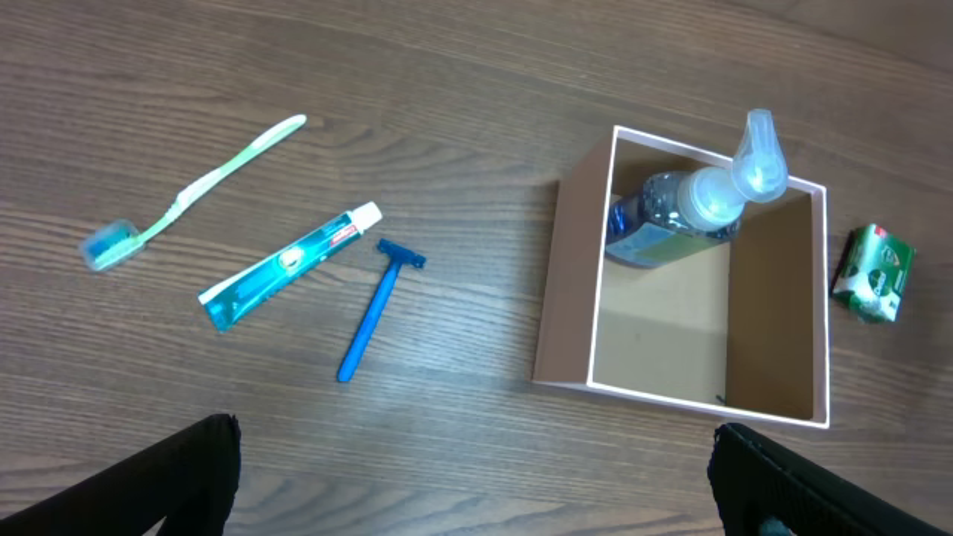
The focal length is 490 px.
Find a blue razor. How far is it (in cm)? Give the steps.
Location: (402, 255)
Edge pixels: (343, 382), (404, 248)
Apparent size = sqrt((404 - 343)^2 + (382 - 248)^2) = 147 px
True size ≈ 11.2 cm
Depth = focal length * true size / apparent size = 490 * 11.2 / 147 = 37.3 cm
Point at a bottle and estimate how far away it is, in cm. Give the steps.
Location: (676, 218)
Edge pixels: (680, 171), (725, 240)
Apparent size = sqrt((725 - 680)^2 + (240 - 171)^2) = 82 px
True size ≈ 6.0 cm
Depth = focal length * true size / apparent size = 490 * 6.0 / 82 = 35.9 cm
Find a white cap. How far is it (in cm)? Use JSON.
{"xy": [365, 215], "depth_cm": 37.7}
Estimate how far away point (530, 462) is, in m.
0.385
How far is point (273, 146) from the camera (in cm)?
39.4
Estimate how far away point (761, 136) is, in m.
0.290
